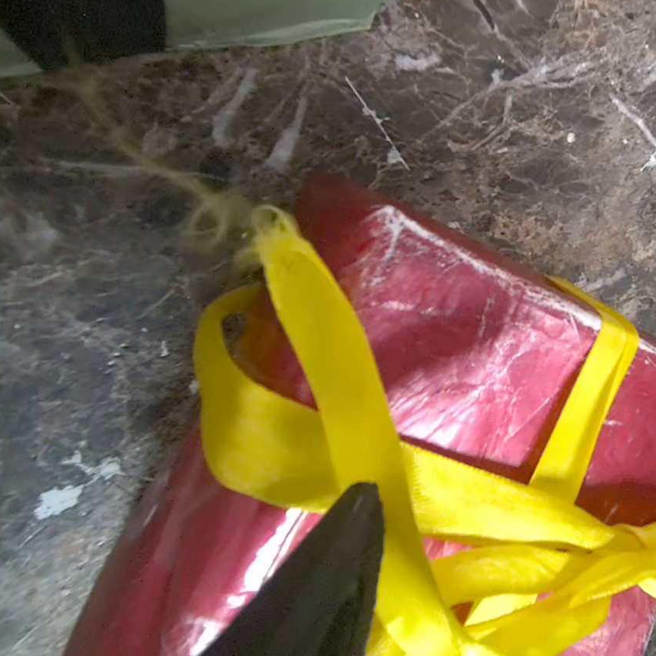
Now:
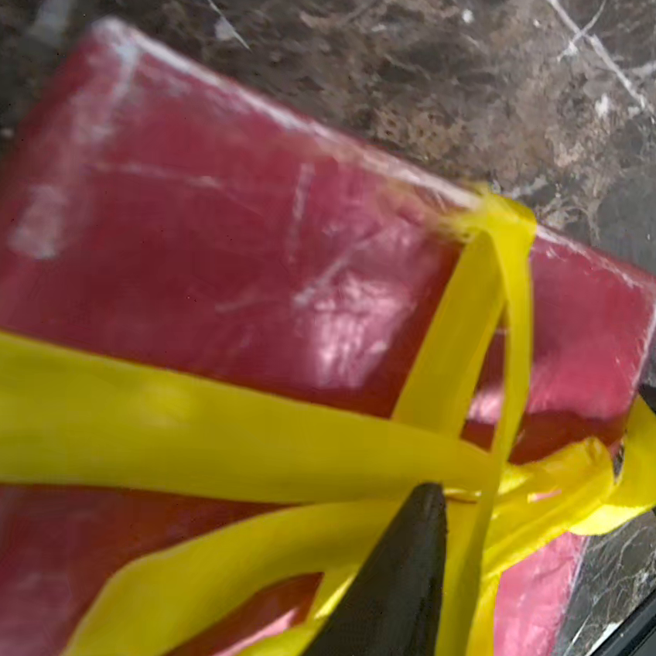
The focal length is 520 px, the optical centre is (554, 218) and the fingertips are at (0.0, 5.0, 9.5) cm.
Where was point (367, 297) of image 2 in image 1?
[522, 393]
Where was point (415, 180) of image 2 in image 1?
[557, 307]
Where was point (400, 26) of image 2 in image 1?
[519, 148]
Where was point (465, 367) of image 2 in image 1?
[583, 447]
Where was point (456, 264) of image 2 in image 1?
[581, 369]
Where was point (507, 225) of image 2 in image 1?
[619, 341]
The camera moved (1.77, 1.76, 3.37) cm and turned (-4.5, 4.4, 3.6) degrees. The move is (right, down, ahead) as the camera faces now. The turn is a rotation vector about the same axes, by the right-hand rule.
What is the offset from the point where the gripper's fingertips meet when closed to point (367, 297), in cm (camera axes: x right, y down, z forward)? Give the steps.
Same point in image 1: (522, 393)
Lens distortion: small
Without the rotation = (522, 393) rotated by (4.5, -4.4, -3.6) degrees = (493, 353)
Shift in x = 493 − 367 = 126 px
Pixels from centre = 493 − 554 = -61 px
Depth = (focal length × move right − pixels from centre × move ahead) ÷ shift = (520 × 1.77 − (-61) × 3.37) ÷ 126 = (920.4 − (-205.57)) ÷ 126 = 1125.97 ÷ 126 = 8.9 cm
Right of the camera = (x − centre x) × depth ÷ focal length = (367 − 554) × 8.9 ÷ 520 = -3.2 cm
Down from the camera = (y − centre y) × depth ÷ focal length = (297 − 218) × 8.9 ÷ 520 = 1.4 cm
Offset = (right, down, depth) − fingertips = (-3.2, 1.4, 8.9) − (0.0, 5.0, 9.5) = (-3.2, -3.6, -0.6) cm
Is that point where the fingertips would close? no
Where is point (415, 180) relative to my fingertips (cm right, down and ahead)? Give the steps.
Same point in image 1: (557, 307)
Lens distortion: small
Without the rotation = (557, 307) rotated by (4.5, -4.4, -3.6) degrees = (521, 266)
Shift in x = 521 − 415 = 106 px
Pixels from centre = 521 − 554 = -33 px
Depth = (focal length × move right − pixels from centre × move ahead) ÷ shift = (520 × 1.77 − (-33) × 3.37) ÷ 106 = (920.4 − (-111.21)) ÷ 106 = 1031.61 ÷ 106 = 9.7 cm
Right of the camera = (x − centre x) × depth ÷ focal length = (415 − 554) × 9.7 ÷ 520 = -2.6 cm
Down from the camera = (y − centre y) × depth ÷ focal length = (180 − 218) × 9.7 ÷ 520 = -0.7 cm
Offset = (right, down, depth) − fingertips = (-2.6, -0.7, 9.7) − (0.0, 5.0, 9.5) = (-2.6, -5.7, 0.2) cm
Is that point where the fingertips would close? no
